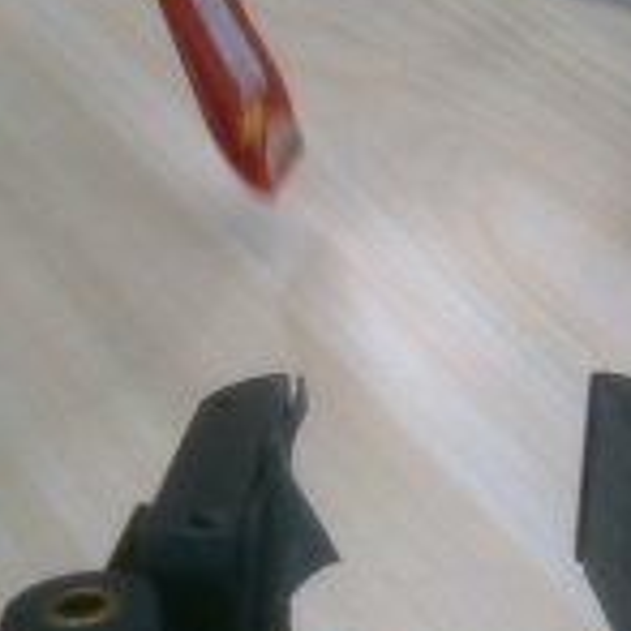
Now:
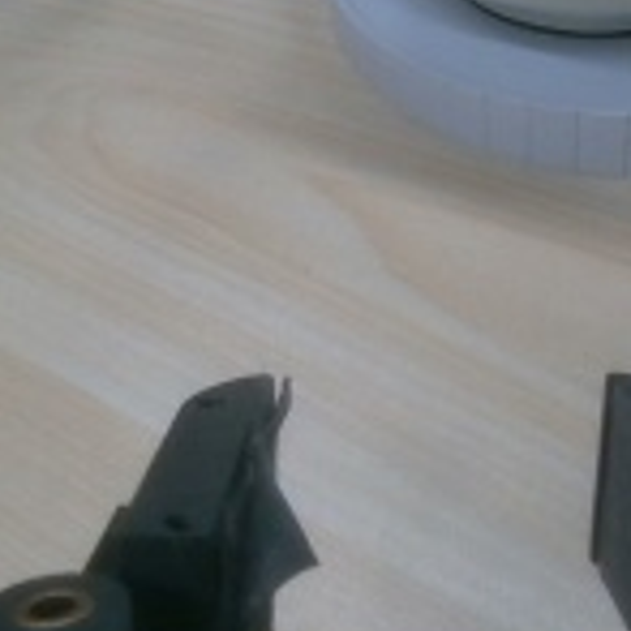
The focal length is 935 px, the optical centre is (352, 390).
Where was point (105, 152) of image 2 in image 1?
[495, 236]
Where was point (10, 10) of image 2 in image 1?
[413, 34]
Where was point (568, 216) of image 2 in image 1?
out of view
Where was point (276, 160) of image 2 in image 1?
out of view
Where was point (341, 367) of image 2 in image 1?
out of view
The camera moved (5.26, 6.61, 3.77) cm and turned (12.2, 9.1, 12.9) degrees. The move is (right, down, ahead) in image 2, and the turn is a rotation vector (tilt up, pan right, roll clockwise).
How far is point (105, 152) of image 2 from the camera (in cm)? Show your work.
Same point in image 1: (495, 236)
Lens distortion: small
Without the rotation = (495, 236) rotated by (-12.2, -9.1, -12.9) degrees = (330, 425)
Parallax in y = 425 − 152 = 273 px
Pixels from centre = 425 − 390 = 35 px
Depth = (focal length × move down − pixels from centre × move ahead) / parallax = (935 × 6.61 − 35 × 3.77) / 273 = (6180.35 − 131.95) / 273 = 6048.4 / 273 = 22.2 cm
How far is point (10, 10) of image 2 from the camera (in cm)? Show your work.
Same point in image 1: (413, 34)
Lens distortion: small
Without the rotation = (413, 34) rotated by (-12.2, -9.1, -12.9) degrees = (210, 257)
Parallax in y = 257 − 10 = 247 px
Pixels from centre = 257 − 390 = -133 px
Depth = (focal length × move down − pixels from centre × move ahead) / parallax = (935 × 6.61 − (-133) × 3.77) / 247 = (6180.35 − (-501.41)) / 247 = 6681.76 / 247 = 27.1 cm
